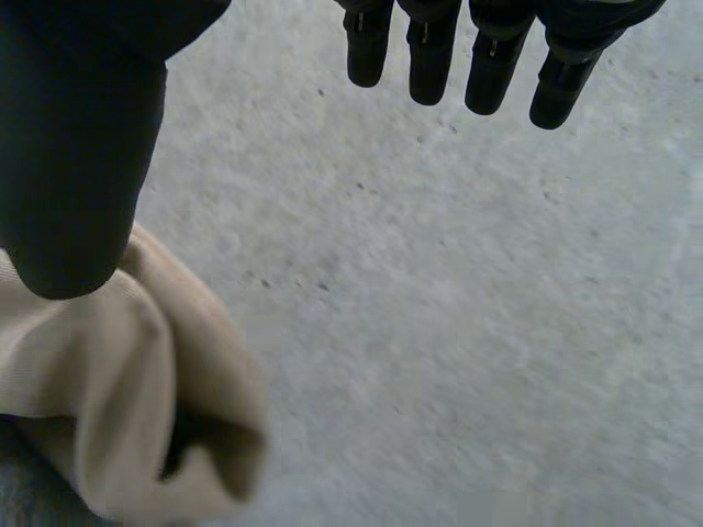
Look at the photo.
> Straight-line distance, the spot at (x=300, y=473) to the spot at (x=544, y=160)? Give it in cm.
Roughly 55.9 cm.
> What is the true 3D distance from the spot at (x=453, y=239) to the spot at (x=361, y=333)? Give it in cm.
My estimate is 18.2 cm.
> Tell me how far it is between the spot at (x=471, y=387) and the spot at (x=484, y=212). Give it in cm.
Roughly 24.9 cm.
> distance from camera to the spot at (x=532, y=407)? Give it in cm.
About 63.2 cm from the camera.
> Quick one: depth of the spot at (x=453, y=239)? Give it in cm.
It's roughly 60.9 cm from the lens.
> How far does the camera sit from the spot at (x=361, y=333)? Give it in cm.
Close to 58.2 cm.
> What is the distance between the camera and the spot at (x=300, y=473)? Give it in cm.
Its depth is about 56.5 cm.
